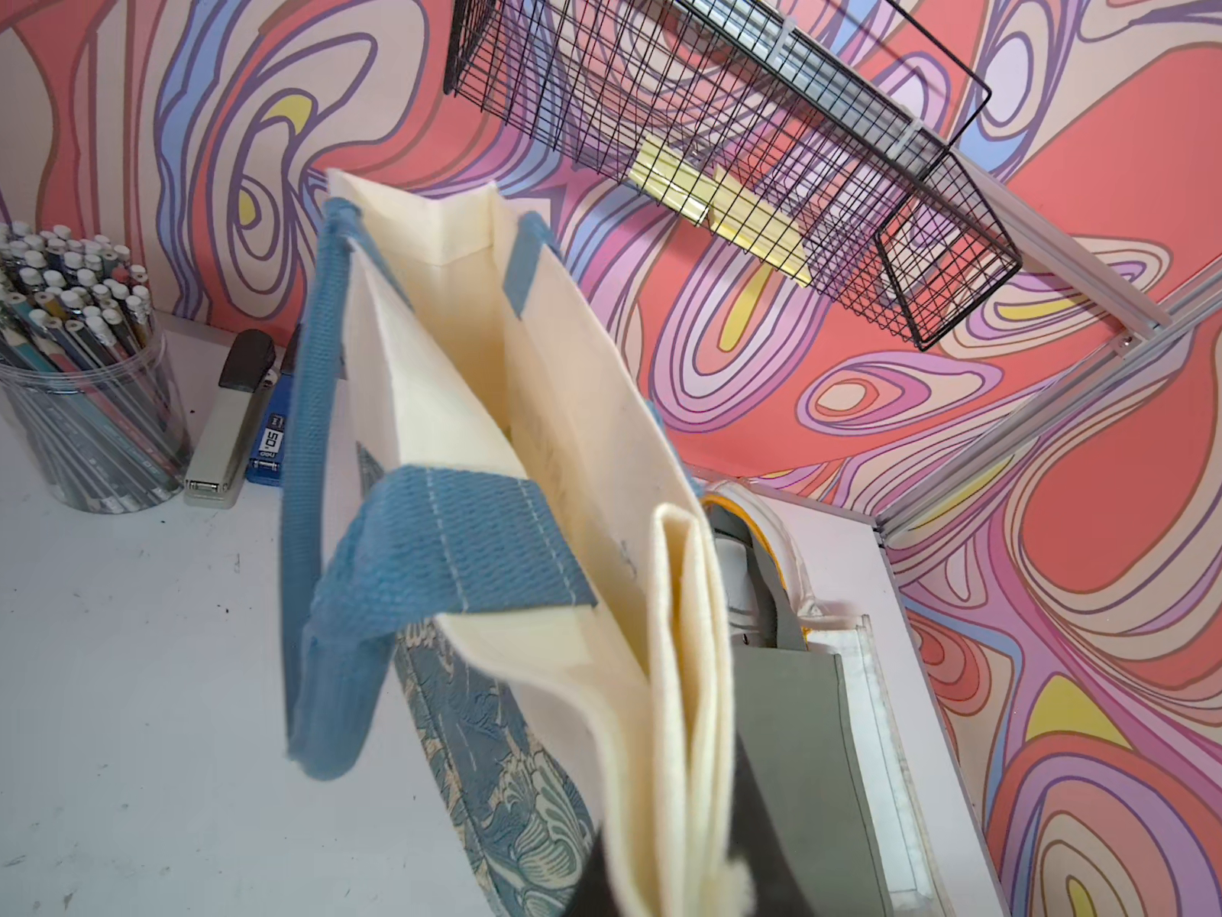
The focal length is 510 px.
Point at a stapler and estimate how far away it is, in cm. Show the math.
Pixel: (229, 422)
Endpoints: (205, 507), (264, 332)
Size in pixels = sqrt((264 - 205)^2 + (507 - 332)^2) = 185 px
Actual size: about 15.4 cm
Distance = focal length * actual size / size in pixels = 510 * 15.4 / 185 = 42.5 cm
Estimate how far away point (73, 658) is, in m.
0.347
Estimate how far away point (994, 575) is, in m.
0.754
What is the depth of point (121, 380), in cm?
32.8
